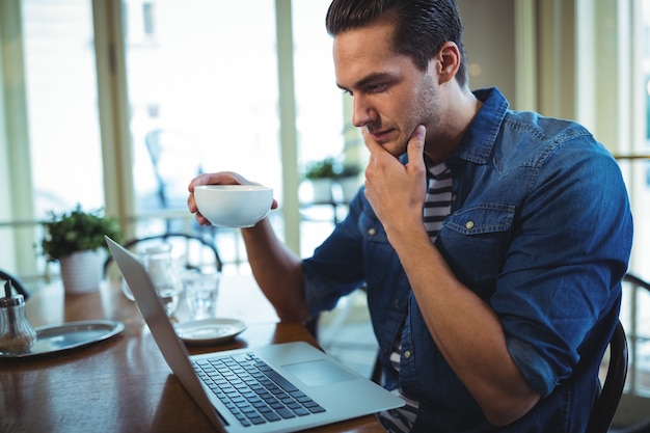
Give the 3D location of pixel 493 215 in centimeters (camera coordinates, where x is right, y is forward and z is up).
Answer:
(29, 103, 0)

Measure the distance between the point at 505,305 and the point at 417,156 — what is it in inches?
13.1

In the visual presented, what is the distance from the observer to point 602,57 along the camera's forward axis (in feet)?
9.56

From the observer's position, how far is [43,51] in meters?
3.24

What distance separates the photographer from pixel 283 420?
78cm

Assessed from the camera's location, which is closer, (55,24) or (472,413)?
(472,413)

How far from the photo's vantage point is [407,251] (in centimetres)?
99

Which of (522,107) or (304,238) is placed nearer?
(522,107)

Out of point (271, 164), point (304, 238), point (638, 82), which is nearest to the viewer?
point (638, 82)

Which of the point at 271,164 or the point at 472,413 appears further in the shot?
the point at 271,164

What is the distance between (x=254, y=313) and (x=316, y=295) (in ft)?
0.50

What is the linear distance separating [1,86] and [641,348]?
3568 mm

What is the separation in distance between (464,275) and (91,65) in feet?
8.95

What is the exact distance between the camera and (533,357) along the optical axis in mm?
862

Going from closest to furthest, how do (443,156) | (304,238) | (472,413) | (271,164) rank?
1. (472,413)
2. (443,156)
3. (271,164)
4. (304,238)

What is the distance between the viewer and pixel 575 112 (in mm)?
2945

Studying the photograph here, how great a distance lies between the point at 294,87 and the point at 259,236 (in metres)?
1.97

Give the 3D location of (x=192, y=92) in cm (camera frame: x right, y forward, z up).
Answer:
(-73, 331, 68)

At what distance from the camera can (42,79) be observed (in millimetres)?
3266

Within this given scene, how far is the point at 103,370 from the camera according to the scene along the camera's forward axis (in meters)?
1.01

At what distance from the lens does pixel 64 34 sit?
316cm

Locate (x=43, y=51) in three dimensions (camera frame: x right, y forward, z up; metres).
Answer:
(-1.52, 3.24, 0.89)

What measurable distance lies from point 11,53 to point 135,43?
2.30 ft
